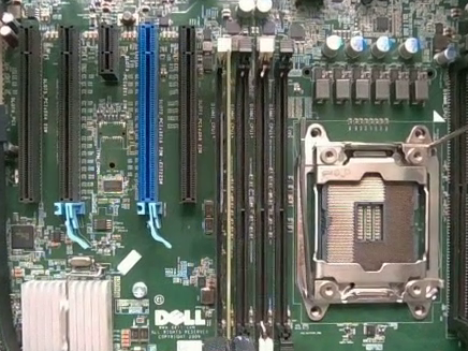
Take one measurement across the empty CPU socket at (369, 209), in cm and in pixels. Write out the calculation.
True span ~ 8.3 cm
Endpoints: (369, 145), (369, 303)
Span in pixels = 303 - 145 = 158 px
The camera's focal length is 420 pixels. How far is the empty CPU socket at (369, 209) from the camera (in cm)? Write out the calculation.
Distance = focal length * true span / span in pixels = 420 * 8.3 / 158 = 22.1 cm
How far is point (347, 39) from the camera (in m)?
0.22
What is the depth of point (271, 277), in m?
0.22
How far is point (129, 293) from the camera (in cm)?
22.3
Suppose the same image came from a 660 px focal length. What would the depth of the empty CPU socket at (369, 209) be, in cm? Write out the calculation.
Distance = focal length * true span / span in pixels = 660 * 8.3 / 158 = 34.7 cm
